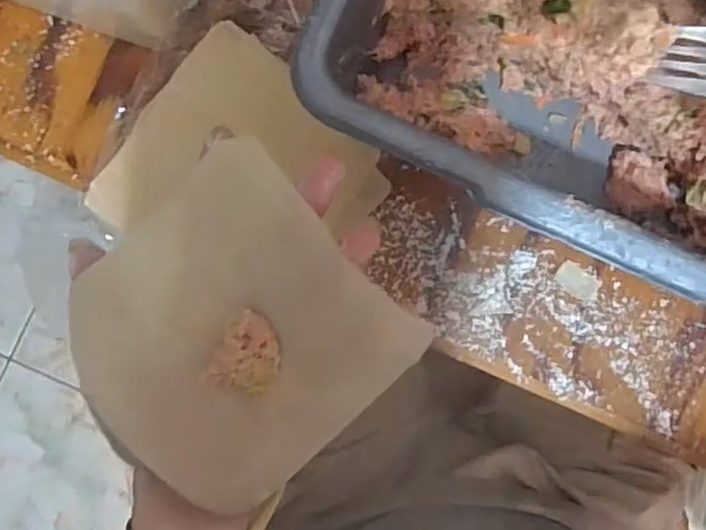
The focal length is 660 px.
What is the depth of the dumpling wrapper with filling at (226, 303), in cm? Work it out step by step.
Endpoints: (109, 442), (331, 234)
Physical size ≈ 12.7 cm
Size in pixels = √((331 − 109)² + (442 − 234)²) = 304 px
Depth = focal length × physical size ÷ size in pixels = 660 × 12.7 ÷ 304 = 27.6 cm
